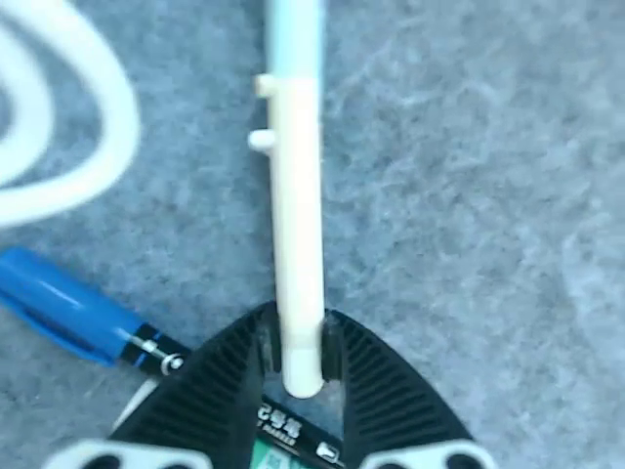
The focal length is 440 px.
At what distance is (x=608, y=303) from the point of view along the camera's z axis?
0.122 m

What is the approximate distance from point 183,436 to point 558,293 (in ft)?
0.331

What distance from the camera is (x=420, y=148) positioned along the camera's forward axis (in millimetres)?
112

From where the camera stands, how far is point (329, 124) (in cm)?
11.2

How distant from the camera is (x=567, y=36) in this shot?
106 millimetres

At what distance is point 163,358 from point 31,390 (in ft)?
0.139

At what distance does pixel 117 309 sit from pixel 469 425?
10.6 cm

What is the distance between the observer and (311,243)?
116 mm

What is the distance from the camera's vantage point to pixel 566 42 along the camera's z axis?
0.350 feet

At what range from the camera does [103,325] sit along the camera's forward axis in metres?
0.118

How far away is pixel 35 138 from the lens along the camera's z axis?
0.114m

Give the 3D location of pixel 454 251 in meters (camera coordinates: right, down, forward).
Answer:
(0.035, 0.004, 0.118)

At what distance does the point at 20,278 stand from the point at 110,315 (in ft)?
0.080

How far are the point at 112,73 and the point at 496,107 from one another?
0.096 meters

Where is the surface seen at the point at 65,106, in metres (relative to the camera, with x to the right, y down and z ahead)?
(-0.066, -0.033, 0.112)

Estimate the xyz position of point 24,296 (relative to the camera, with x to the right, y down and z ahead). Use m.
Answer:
(-0.079, 0.016, 0.115)

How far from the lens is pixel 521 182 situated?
0.374 feet

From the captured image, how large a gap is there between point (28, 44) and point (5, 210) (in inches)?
1.70
